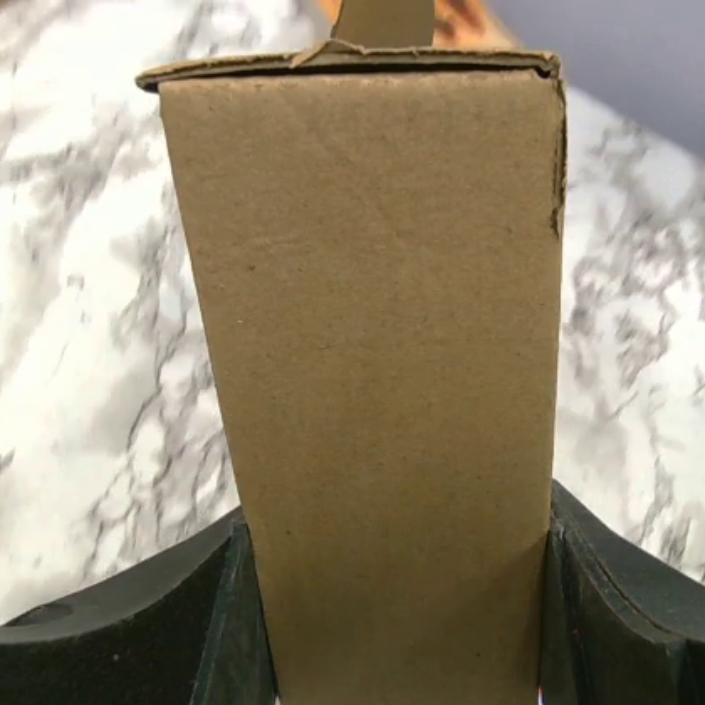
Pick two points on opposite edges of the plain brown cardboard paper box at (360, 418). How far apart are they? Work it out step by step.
True size ≈ 4.9 cm
Edges: (230, 447), (555, 377)
Size in pixels = √((555 − 230)² + (447 − 377)²) = 332 px
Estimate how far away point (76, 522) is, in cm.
27.7
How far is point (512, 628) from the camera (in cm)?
11.6
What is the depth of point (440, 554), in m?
0.109
